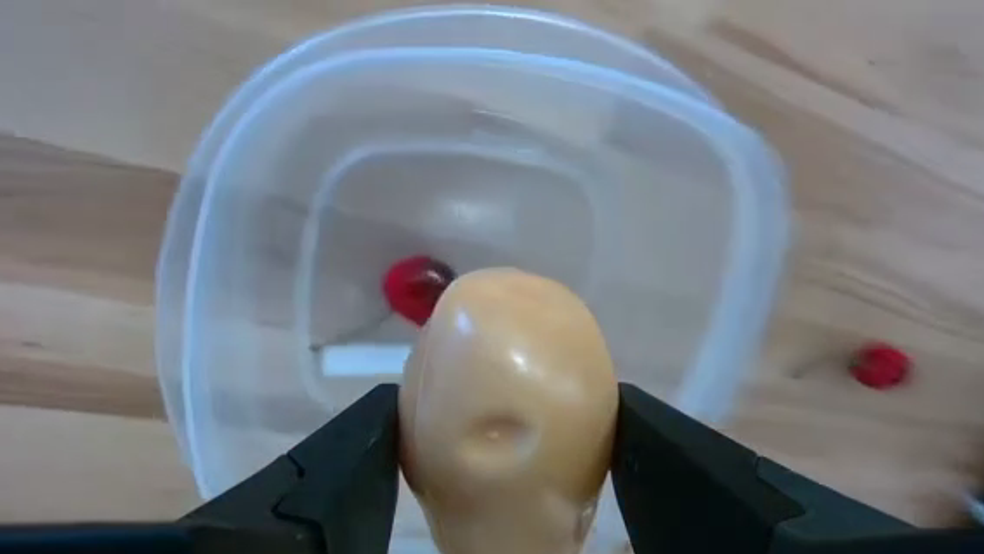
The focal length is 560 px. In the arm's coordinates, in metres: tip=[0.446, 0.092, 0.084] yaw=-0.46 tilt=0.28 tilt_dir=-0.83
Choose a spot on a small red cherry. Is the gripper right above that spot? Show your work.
Small red cherry: pixel (880, 369)
Going straight down, the gripper lands at: (514, 414)
Offset right in the picture ≈ 0.223 m
Offset up in the picture ≈ -0.077 m, after correcting for the viewing angle (in raw pixels, the point is above the landing spot)
Picture right, in the arm's axes = (cos(yaw), sin(yaw)) = (cos(-0.46), sin(-0.46)) = (0.896, -0.444)
Picture up, in the arm's axes = (-sin(yaw), cos(yaw)) = (0.444, 0.896)
Move = offset right · picture right + offset up · picture up = 0.223 · (0.896, -0.444) + (-0.077) · (0.444, 0.896) = (0.166, -0.168) m
New position = tip + move = (0.446, 0.092) + (0.166, -0.168) = (0.612, -0.076) m
Length of the move = √(0.166² + (-0.168)²) = 0.236 m
Lined up (within 0.02 m)? 0.236 ≥ 0.02, so no
